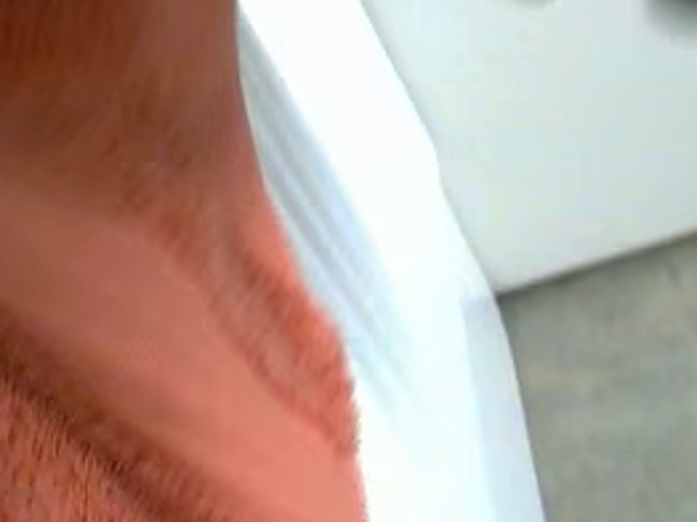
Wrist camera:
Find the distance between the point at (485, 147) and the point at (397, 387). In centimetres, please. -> about 31.9 centimetres
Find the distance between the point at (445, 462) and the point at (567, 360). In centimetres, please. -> about 31.6 centimetres
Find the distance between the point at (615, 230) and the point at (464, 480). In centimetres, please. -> about 33.4 centimetres
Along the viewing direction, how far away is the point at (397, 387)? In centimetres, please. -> about 48.5 centimetres
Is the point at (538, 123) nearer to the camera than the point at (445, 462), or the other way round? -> the point at (445, 462)
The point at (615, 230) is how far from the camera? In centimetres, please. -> about 82.4 centimetres
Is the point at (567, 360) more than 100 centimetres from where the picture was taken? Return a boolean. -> false
